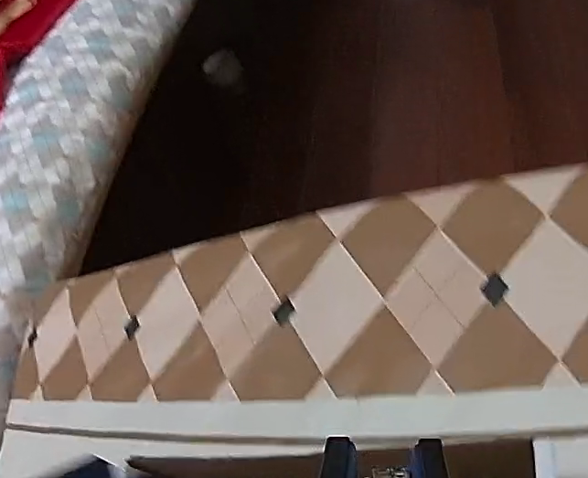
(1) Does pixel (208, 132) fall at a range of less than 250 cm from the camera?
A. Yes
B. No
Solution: A.
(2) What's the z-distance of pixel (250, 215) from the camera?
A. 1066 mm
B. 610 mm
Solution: A.
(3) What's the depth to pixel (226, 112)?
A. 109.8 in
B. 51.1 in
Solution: B.
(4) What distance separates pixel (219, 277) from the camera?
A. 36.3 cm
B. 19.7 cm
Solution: A.
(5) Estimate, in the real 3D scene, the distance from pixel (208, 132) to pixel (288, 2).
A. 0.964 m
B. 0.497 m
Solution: B.
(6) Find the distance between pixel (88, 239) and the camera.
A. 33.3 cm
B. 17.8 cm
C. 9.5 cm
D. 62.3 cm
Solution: D.
